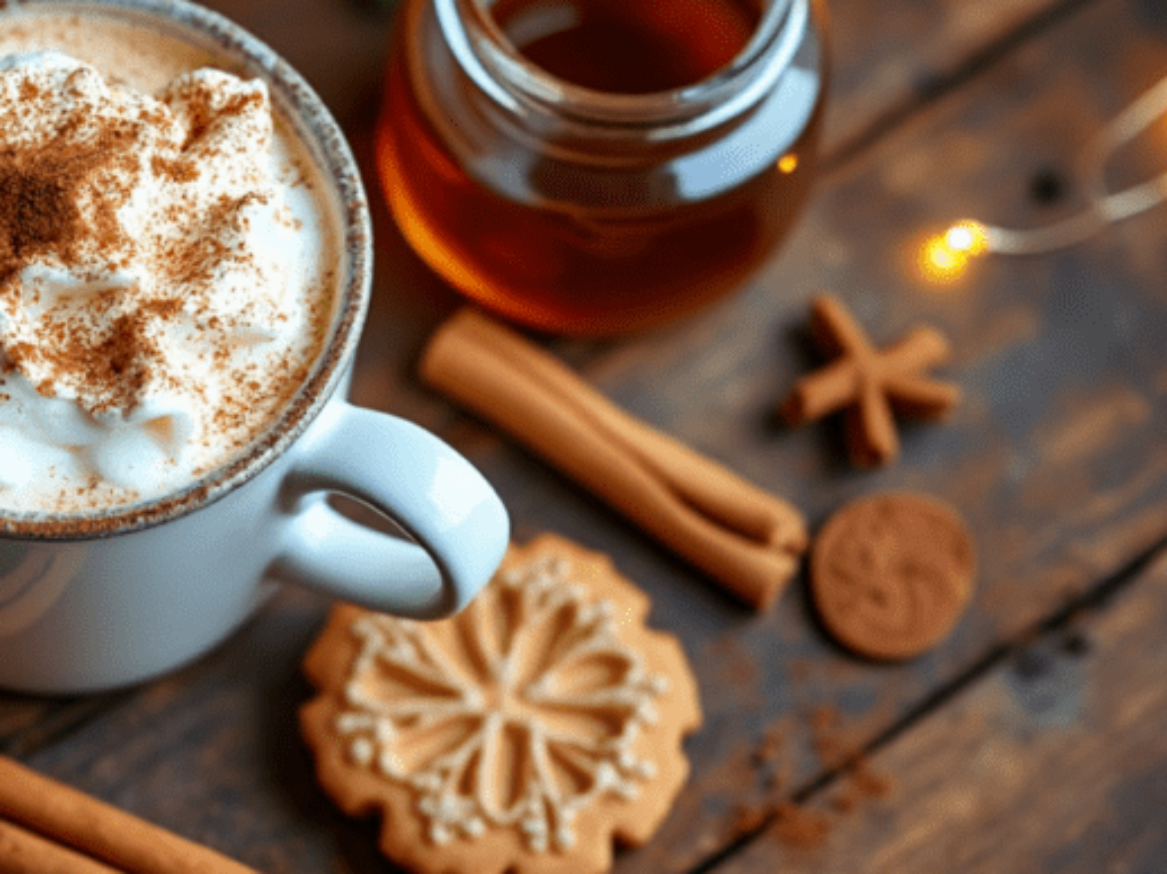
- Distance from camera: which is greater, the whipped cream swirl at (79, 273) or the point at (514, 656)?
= point at (514, 656)
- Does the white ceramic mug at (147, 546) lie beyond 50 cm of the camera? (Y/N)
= N
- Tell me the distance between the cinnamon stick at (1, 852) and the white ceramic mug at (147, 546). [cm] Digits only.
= 7.5
